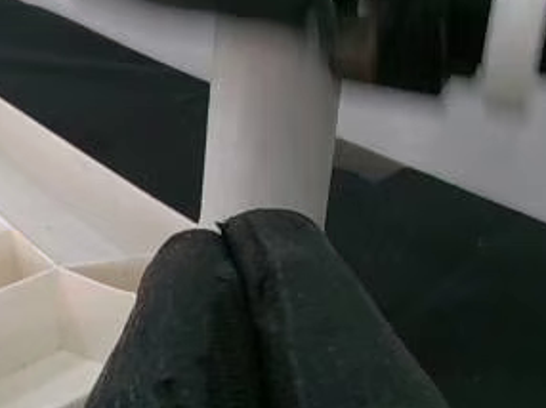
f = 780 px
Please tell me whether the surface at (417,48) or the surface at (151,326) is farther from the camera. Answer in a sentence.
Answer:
The more distant is the surface at (417,48).
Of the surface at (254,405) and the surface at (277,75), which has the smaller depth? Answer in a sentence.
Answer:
The surface at (254,405) is the nearer one.
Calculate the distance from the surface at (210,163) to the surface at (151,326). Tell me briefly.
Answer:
15.3 centimeters or so.
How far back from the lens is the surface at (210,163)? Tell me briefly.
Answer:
Estimated at 22.2 centimeters.
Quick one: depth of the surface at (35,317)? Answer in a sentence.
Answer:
I'd estimate 25.0 centimeters.
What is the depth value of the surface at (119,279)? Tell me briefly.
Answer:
Somewhere near 26.3 centimeters.
